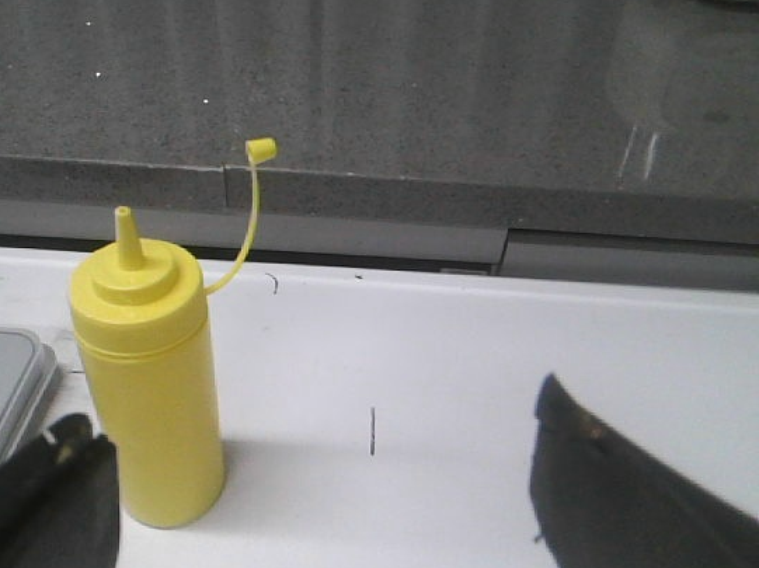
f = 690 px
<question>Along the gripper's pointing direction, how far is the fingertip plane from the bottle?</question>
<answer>It's 17.8 cm.</answer>
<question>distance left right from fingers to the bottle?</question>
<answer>7.8 cm to the left.</answer>
